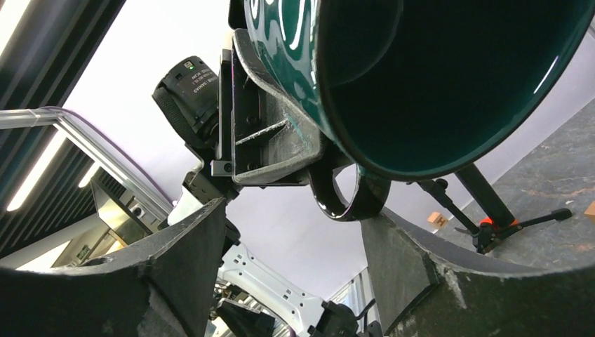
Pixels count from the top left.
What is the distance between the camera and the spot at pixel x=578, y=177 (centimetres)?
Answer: Roughly 49.2 cm.
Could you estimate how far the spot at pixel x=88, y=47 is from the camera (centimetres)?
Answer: The camera is 200.0 cm from the spot at pixel x=88, y=47.
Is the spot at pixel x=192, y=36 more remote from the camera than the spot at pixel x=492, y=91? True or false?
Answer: True.
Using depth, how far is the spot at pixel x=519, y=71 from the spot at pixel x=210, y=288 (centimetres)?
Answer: About 13.3 cm, straight-line.
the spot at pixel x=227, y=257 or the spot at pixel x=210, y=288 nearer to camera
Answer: The spot at pixel x=210, y=288 is nearer the lens.
